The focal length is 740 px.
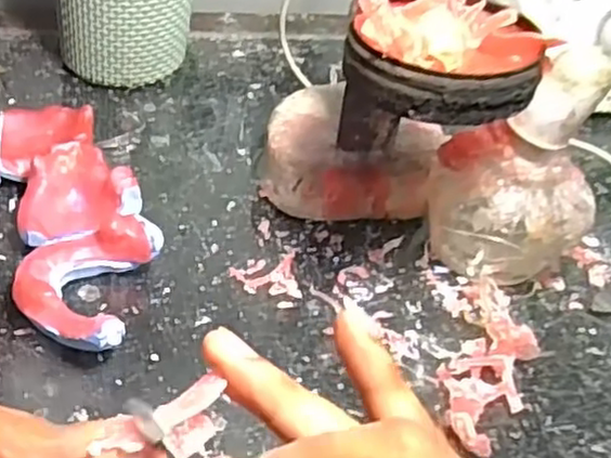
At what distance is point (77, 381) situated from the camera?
317 millimetres

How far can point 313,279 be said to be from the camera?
1.283 feet

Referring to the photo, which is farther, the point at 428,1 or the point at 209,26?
the point at 209,26

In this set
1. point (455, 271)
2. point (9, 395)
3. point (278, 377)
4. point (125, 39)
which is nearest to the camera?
point (278, 377)

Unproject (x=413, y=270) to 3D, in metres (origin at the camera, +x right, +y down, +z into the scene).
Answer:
(0.053, 0.021, 0.410)

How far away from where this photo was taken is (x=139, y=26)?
453 millimetres

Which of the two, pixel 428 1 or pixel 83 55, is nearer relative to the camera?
pixel 428 1

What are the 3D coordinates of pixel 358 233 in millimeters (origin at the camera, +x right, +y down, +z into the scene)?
(26, 2, 423)

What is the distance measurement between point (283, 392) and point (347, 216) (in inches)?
9.24

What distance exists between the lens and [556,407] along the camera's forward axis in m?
0.364

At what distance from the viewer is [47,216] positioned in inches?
14.72

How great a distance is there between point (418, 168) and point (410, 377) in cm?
11.7

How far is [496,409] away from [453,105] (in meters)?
0.143

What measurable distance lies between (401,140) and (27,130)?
0.705 ft

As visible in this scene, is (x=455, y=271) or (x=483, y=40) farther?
(x=455, y=271)

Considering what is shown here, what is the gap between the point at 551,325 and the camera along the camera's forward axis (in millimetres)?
402

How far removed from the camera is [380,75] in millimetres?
297

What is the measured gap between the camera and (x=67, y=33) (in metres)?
0.468

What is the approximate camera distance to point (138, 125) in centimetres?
45.0

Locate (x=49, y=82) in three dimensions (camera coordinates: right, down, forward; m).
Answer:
(-0.174, -0.101, 0.481)

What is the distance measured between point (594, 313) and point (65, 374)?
0.865 ft

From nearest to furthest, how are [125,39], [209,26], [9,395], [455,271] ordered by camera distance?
[9,395] → [455,271] → [125,39] → [209,26]

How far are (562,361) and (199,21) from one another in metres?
0.348
